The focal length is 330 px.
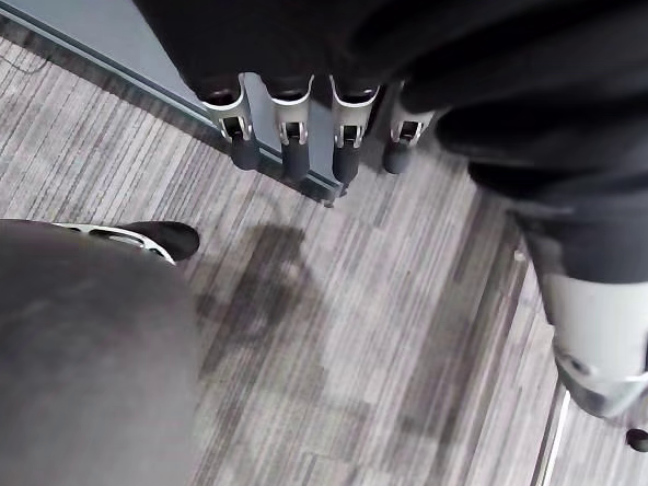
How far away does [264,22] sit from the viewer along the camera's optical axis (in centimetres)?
6.9

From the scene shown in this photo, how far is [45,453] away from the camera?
0.249 ft

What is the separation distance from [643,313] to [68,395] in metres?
0.146

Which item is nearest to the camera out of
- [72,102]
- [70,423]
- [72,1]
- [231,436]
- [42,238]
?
[70,423]

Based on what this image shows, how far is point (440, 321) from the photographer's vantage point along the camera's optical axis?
0.707 meters

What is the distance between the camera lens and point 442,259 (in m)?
0.710

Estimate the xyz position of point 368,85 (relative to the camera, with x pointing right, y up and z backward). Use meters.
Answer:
(0.013, 0.044, -0.095)

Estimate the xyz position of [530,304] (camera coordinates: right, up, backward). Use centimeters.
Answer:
(49.7, -14.9, -78.4)

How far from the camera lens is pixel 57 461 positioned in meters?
0.077

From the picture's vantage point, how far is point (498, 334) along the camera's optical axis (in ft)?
2.477

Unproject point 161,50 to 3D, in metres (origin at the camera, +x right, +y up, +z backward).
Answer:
(-0.202, 0.239, -0.429)

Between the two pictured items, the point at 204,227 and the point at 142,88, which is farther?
the point at 204,227

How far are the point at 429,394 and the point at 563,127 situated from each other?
751mm

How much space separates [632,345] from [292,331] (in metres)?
0.561

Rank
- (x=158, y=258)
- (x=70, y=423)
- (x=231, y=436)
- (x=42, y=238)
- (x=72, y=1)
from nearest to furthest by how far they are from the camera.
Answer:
(x=70, y=423) < (x=42, y=238) < (x=158, y=258) < (x=72, y=1) < (x=231, y=436)

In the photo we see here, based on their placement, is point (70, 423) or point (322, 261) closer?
point (70, 423)

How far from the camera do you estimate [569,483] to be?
2.516ft

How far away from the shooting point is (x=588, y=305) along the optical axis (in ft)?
0.278

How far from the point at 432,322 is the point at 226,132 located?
2.182 ft

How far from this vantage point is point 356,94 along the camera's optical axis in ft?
0.395

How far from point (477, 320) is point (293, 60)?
0.778m

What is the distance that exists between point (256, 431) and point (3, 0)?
2.277 ft
